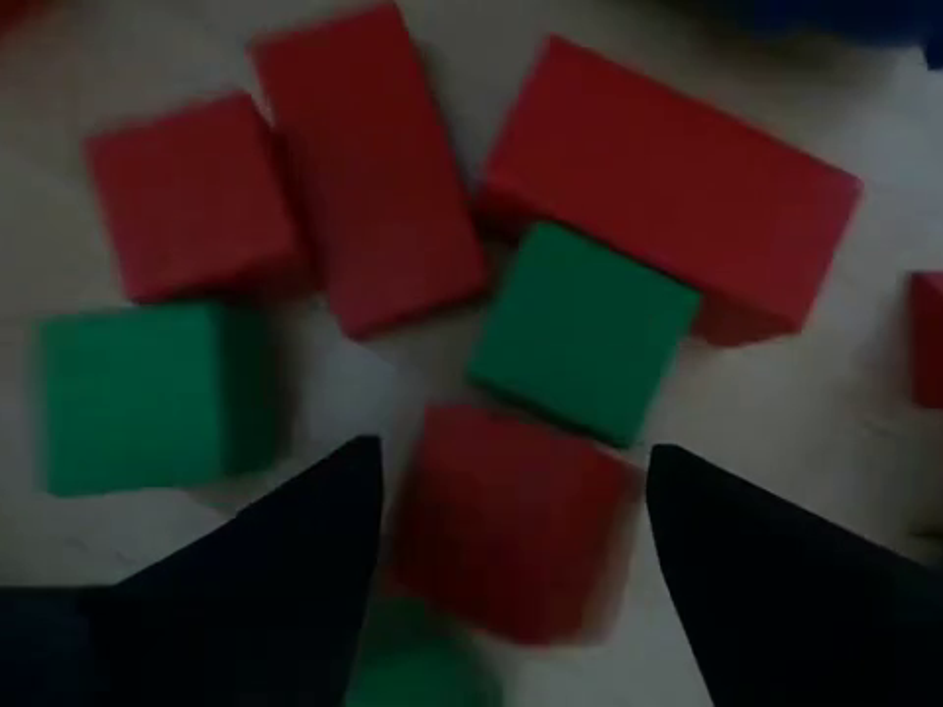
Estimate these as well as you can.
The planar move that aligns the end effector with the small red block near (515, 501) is 2 mm left and 1 mm down.
